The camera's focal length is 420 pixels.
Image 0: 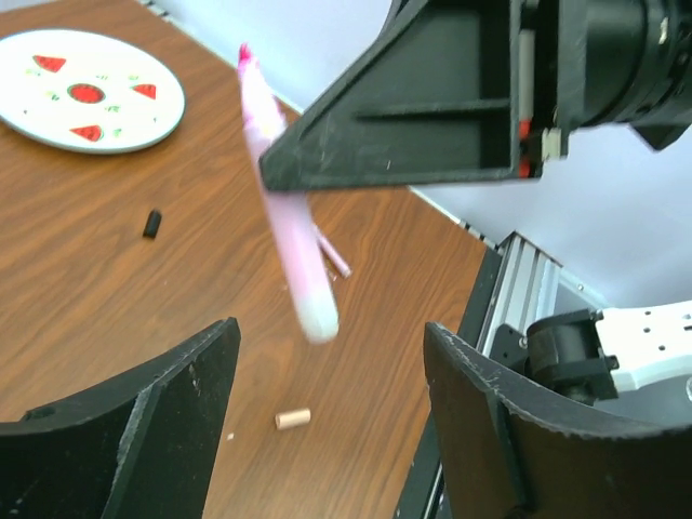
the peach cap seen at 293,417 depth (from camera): 38.4 centimeters
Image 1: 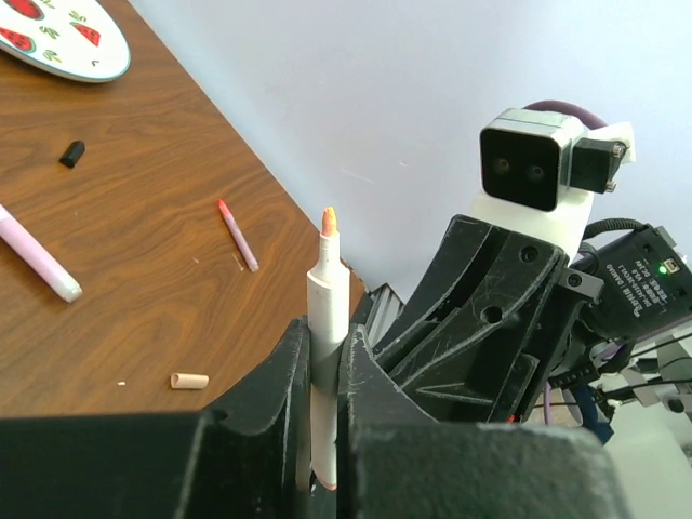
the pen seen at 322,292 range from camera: 12.1 centimeters
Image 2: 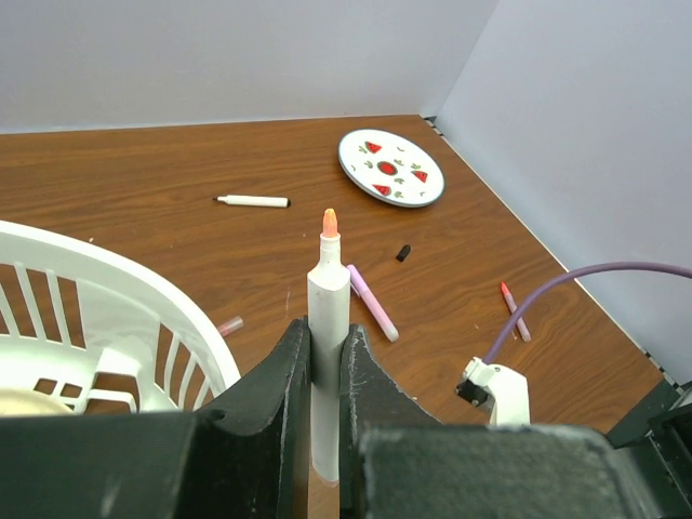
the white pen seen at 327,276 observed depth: 12.0 centimeters
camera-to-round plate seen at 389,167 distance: 78.1 centimeters
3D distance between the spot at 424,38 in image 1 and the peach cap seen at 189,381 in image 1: 56.7 centimeters
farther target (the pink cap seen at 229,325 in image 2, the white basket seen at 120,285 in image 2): the pink cap
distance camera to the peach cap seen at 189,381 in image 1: 36.6 centimeters
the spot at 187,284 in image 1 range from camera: 43.0 centimeters
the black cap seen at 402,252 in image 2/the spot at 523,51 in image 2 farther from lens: the spot at 523,51 in image 2
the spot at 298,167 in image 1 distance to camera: 75.5 centimeters
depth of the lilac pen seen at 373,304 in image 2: 54.8 centimeters
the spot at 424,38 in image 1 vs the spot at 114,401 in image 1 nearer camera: the spot at 114,401 in image 1
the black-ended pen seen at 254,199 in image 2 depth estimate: 61.3 centimeters
